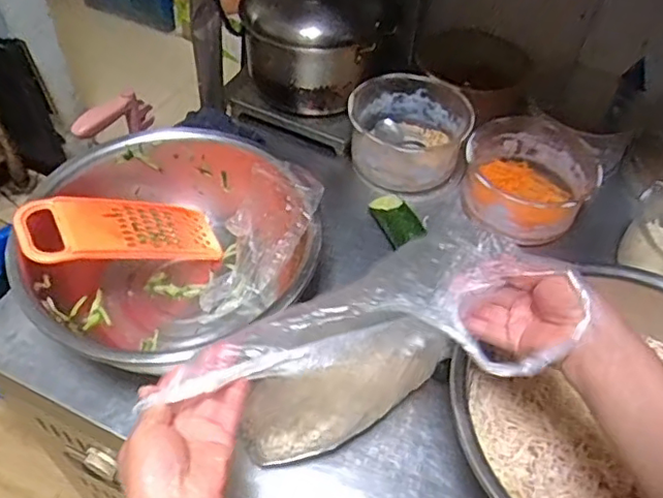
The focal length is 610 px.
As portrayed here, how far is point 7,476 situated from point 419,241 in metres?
1.268

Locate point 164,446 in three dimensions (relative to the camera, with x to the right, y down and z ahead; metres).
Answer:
(-0.113, 0.134, 0.415)

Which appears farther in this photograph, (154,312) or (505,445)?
(154,312)

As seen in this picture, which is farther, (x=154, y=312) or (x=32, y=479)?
(x=32, y=479)

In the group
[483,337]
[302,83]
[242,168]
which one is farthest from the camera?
[302,83]

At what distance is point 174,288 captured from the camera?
2.534ft

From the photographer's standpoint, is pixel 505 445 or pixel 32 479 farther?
pixel 32 479

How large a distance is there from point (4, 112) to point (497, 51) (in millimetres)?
1383

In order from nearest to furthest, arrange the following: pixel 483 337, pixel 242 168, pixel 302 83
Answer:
pixel 483 337 < pixel 242 168 < pixel 302 83

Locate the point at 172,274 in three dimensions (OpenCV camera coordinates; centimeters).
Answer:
(-20.3, 3.2, 78.5)

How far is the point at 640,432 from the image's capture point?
0.463 m

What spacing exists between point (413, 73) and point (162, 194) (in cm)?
41.1

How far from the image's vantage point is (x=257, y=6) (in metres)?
0.864

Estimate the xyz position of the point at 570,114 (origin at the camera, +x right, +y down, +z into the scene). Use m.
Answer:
(0.443, -0.250, 1.138)

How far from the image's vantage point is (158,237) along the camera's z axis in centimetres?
75.5

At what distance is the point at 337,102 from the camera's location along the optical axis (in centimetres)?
93.2

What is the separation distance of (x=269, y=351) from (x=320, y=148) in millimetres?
540

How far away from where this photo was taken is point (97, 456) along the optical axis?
0.754 m

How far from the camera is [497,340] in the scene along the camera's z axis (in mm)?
536

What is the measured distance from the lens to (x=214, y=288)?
76.9 centimetres

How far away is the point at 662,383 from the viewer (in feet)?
1.477

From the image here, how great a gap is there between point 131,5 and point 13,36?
1076mm

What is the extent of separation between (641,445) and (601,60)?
28.85 inches
